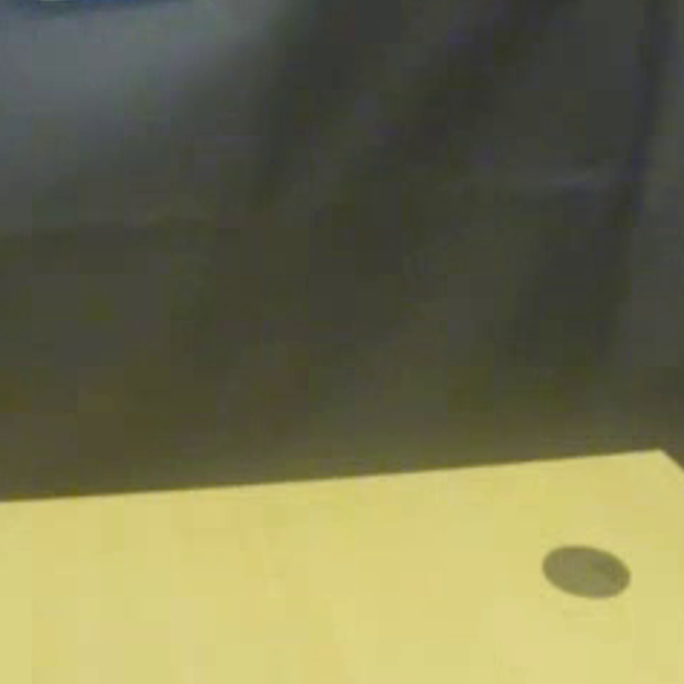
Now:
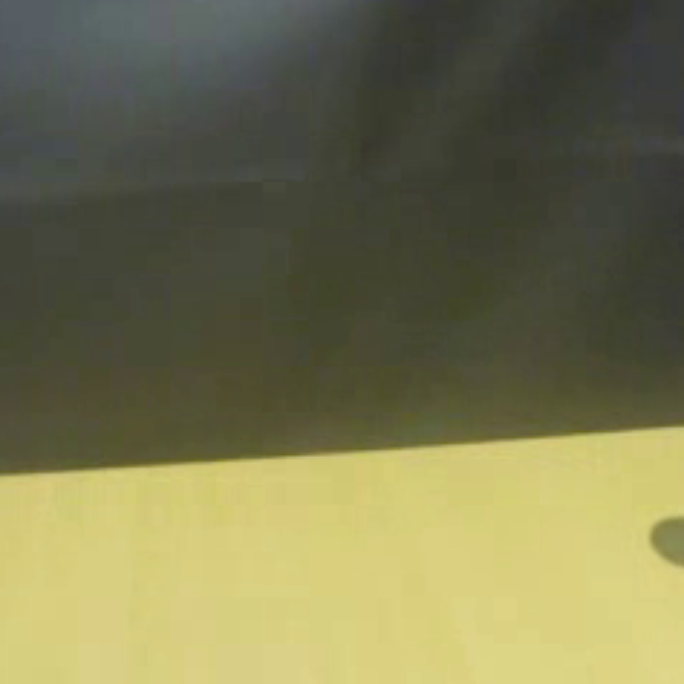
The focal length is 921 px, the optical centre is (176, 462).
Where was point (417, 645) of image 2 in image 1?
[308, 671]
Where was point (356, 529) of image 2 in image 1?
[251, 560]
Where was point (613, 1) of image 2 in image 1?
[516, 37]
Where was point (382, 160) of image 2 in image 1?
[281, 198]
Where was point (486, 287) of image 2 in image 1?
[383, 322]
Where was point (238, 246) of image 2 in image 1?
[139, 283]
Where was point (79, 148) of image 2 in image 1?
out of view
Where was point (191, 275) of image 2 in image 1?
[93, 311]
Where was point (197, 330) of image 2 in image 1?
[99, 365]
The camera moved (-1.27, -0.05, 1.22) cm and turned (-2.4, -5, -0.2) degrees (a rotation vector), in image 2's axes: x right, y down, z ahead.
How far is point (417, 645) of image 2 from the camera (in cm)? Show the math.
Same point in image 1: (308, 671)
Lens distortion: too large to triangulate
Estimated depth: about 43.1 cm
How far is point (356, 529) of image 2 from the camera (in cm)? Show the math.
Same point in image 1: (251, 560)
Lens distortion: too large to triangulate
Estimated depth: about 52.5 cm
